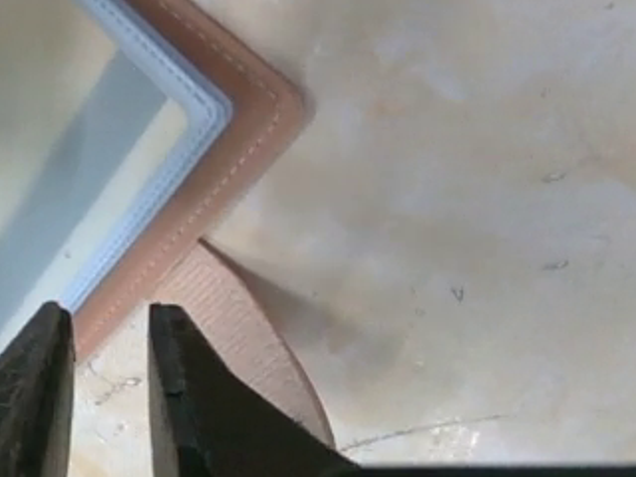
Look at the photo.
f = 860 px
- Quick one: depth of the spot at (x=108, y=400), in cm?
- 21 cm
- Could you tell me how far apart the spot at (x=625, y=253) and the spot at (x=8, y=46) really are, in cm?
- 12 cm
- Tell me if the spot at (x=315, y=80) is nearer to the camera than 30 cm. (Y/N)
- Y
